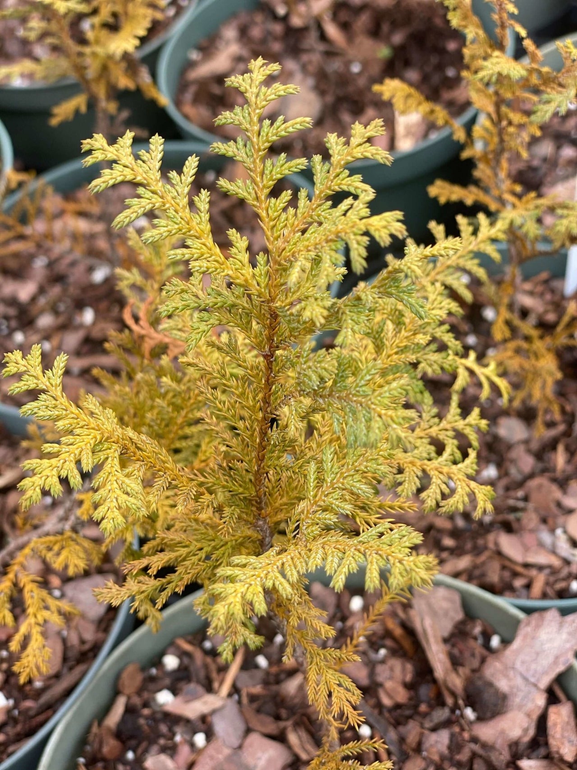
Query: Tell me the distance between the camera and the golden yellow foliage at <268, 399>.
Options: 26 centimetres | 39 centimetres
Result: 26 centimetres
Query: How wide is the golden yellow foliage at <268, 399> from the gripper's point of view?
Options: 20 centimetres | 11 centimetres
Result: 11 centimetres
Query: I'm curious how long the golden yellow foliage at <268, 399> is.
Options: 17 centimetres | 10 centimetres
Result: 17 centimetres
